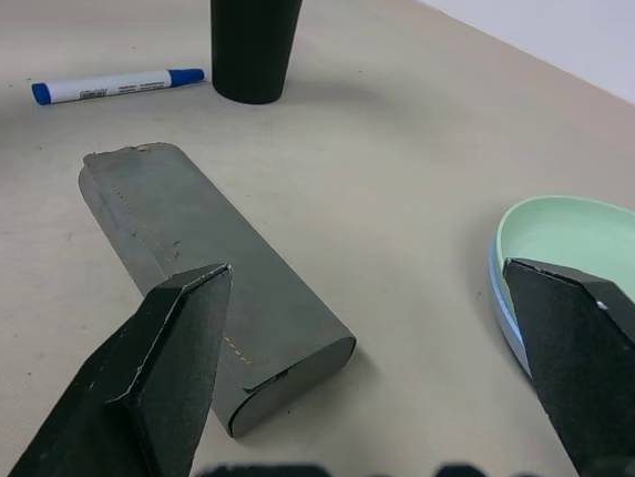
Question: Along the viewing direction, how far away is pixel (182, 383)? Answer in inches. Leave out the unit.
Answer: 2.9

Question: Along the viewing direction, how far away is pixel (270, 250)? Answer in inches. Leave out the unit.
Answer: 7.5

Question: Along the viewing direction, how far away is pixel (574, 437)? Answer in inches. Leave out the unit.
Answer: 3.0

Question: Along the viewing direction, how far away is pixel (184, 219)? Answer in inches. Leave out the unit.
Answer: 7.7

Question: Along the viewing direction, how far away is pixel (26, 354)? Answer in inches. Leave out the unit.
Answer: 6.6

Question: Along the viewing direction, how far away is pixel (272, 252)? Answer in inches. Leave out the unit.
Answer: 7.5

